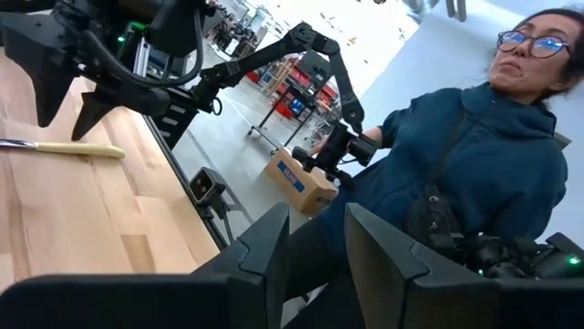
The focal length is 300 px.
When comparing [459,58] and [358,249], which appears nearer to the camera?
[358,249]

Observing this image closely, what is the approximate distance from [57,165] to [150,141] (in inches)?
8.10

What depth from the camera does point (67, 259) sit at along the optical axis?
0.279m

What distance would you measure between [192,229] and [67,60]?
0.835 feet

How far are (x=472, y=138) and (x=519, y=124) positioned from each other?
86 millimetres

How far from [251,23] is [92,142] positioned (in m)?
4.972

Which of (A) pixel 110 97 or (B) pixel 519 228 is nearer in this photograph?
(A) pixel 110 97

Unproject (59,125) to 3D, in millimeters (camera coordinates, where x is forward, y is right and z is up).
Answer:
(426, -342, 60)

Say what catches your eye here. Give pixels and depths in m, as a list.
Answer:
- person [474, 155]: 0.580 m

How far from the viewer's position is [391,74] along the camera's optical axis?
3.777 m

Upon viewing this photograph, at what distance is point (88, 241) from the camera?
30.9cm

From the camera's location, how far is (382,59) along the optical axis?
3986mm

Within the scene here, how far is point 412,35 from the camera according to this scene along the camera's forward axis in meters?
3.811

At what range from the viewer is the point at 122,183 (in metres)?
0.416

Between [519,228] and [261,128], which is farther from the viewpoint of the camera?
[261,128]

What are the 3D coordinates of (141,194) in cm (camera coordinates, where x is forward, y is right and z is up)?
(42.4, -21.9, -3.9)

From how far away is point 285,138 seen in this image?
4.270 meters

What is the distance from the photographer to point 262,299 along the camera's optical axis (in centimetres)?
6.1
